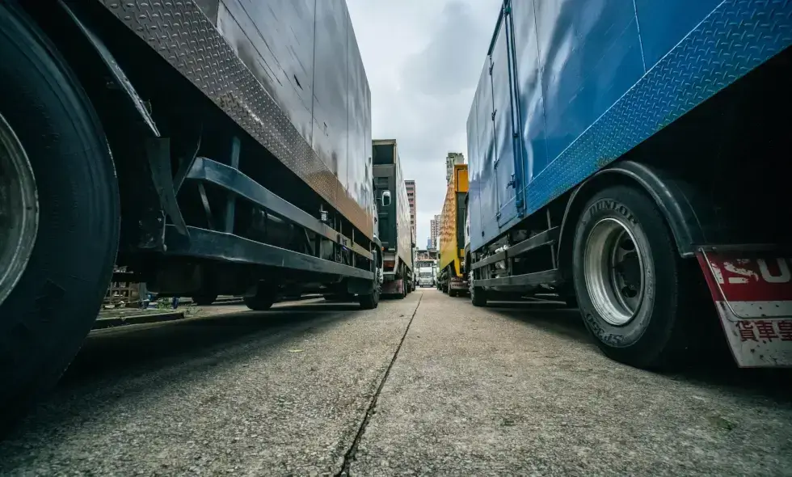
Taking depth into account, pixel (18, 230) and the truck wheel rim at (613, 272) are 2.74 metres apart.
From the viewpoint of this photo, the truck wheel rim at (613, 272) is 2.48 metres away.
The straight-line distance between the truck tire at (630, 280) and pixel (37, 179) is 2.69 metres.
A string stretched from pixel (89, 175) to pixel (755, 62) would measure 2.39 metres.
